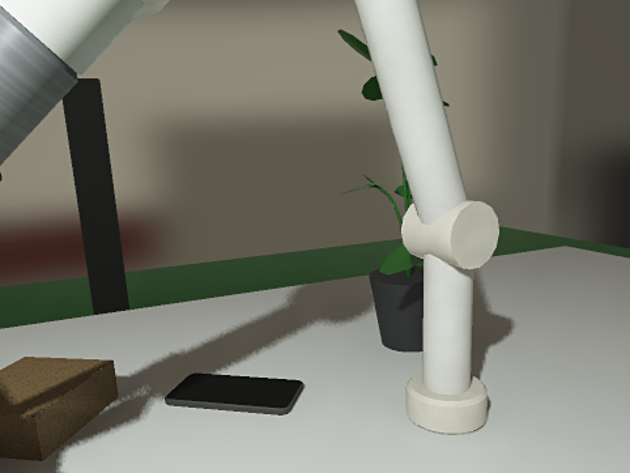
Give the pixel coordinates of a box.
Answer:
(28, 405)

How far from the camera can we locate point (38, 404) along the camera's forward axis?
47.5cm

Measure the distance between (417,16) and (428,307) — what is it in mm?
251

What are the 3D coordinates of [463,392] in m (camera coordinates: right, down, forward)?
(0.143, 0.151, 0.485)

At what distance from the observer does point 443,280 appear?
465mm

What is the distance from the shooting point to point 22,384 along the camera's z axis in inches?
20.45

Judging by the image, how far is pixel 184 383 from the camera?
59.2 centimetres

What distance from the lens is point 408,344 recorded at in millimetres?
671

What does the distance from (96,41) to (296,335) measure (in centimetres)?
55.5

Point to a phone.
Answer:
(237,393)

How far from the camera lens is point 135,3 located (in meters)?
0.271

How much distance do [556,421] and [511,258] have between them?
75.6cm

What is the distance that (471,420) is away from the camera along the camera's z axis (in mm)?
471

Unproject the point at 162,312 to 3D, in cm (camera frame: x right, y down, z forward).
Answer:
(-26.7, 13.5, 89.4)

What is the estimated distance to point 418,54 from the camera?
0.406 metres

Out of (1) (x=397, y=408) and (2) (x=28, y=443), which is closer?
(2) (x=28, y=443)

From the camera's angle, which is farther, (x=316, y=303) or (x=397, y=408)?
(x=316, y=303)

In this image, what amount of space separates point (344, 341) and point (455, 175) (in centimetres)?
35.4

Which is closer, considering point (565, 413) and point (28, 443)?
point (28, 443)
